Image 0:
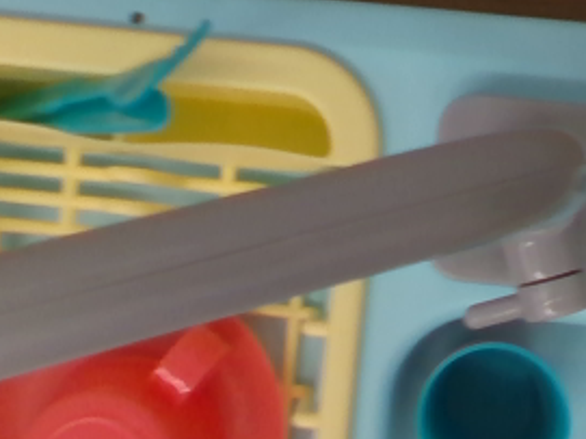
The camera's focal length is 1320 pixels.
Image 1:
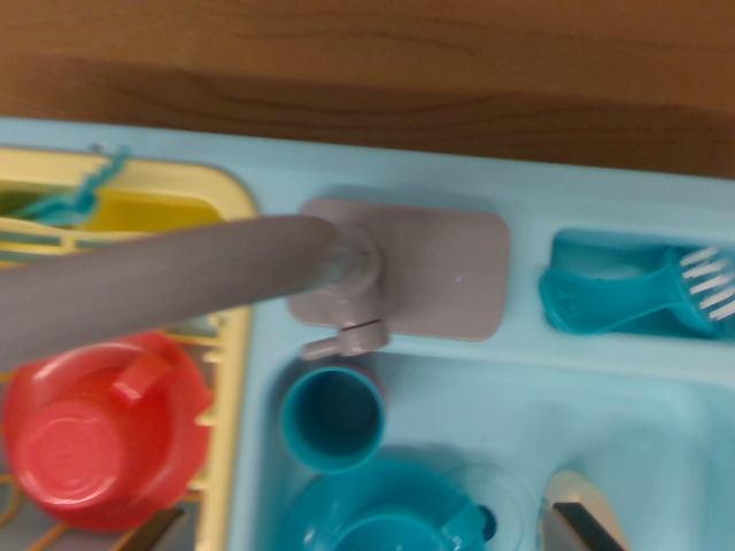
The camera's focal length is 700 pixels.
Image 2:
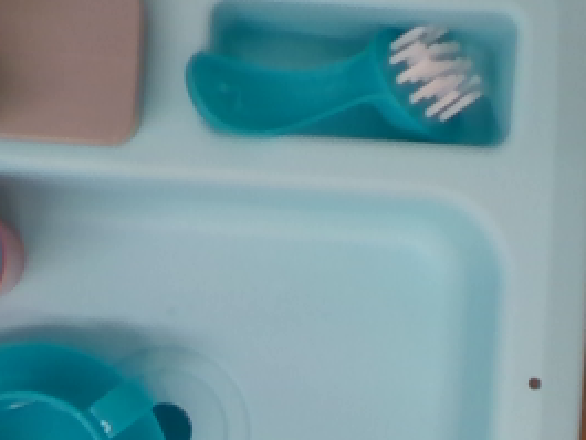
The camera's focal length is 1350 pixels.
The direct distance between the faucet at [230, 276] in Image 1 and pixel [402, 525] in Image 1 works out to 23.0 centimetres.
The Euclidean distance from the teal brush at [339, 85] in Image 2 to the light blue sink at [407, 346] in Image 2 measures 10.3 centimetres.
